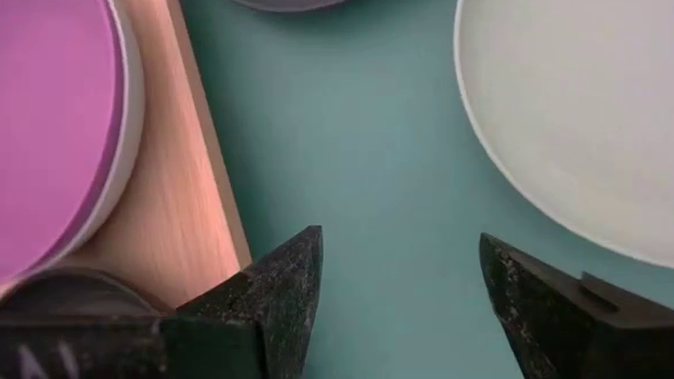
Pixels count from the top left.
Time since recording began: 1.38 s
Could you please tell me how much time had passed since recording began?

1.38 seconds had passed since recording began.

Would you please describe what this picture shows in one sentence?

Two dark gripper fingers reach over a blue-green surface, with a large white rounded item at the right and a wooden piece at the left beside a round item with a purple top.

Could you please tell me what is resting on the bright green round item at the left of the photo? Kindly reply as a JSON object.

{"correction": "The round item at the left is not bright green; its top is pinkish purple.", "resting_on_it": "nothing visible"}

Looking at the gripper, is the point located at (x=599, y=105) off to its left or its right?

right

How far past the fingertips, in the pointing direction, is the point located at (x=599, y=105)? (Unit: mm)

74 mm

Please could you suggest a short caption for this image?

Gripper above a blue-green surface

